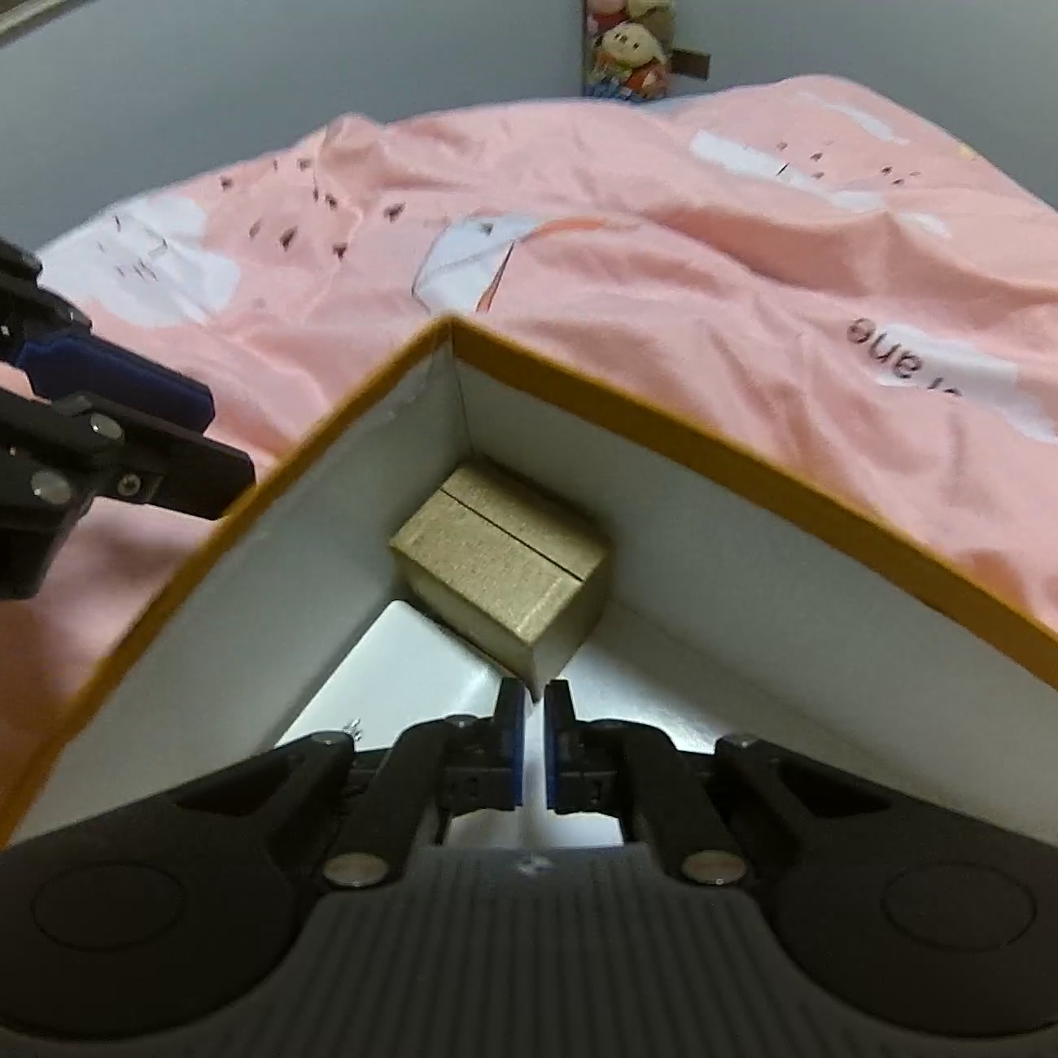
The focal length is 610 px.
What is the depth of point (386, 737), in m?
0.188
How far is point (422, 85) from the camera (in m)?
1.156
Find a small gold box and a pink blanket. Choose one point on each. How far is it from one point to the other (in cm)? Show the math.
Small gold box: at (495, 556), depth ~ 18.5 cm
Pink blanket: at (793, 266), depth ~ 32.1 cm
Difference in the image plane ~ 24.3 cm
Depth difference = 32.1 - 18.5 = 13.6 cm
Straight-line distance = sqrt(difference in the image plane**2 + depth difference**2) = sqrt(24.3**2 + 13.6**2) = 27.8 cm
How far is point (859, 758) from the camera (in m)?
0.195
